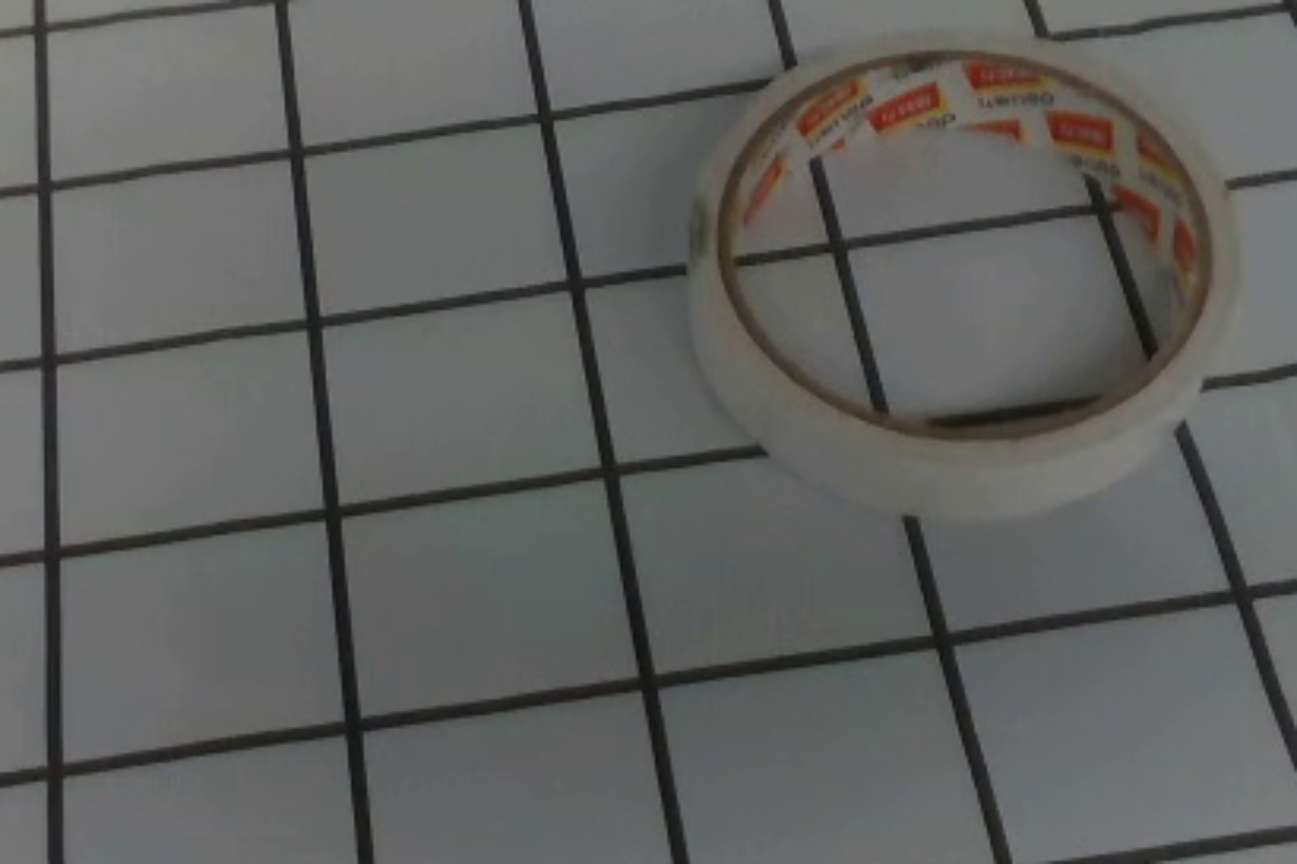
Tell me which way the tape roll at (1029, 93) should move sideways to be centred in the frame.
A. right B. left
B
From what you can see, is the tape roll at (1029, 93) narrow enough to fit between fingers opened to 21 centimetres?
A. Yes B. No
A
